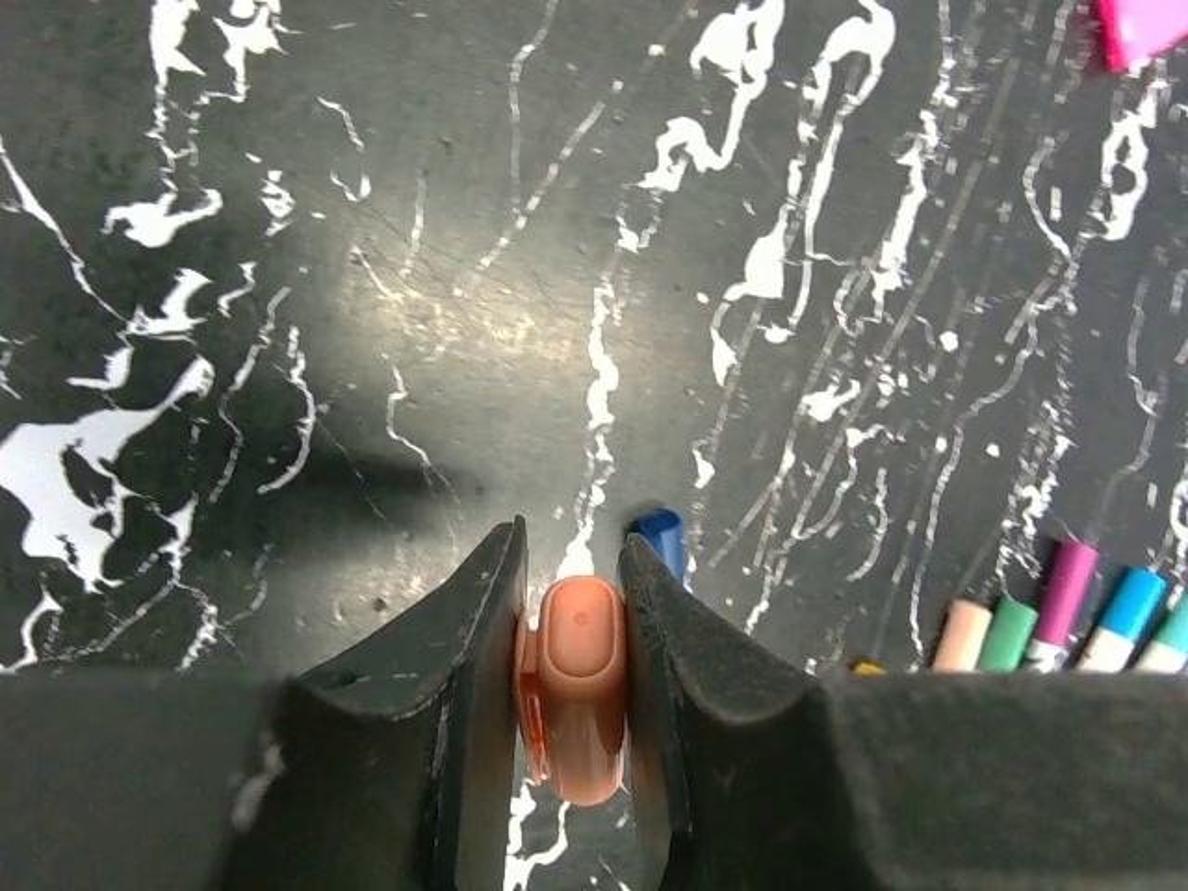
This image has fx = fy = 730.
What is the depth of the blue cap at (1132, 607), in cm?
30.7
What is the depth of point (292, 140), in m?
0.163
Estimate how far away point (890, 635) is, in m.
0.263
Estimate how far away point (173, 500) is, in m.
0.168
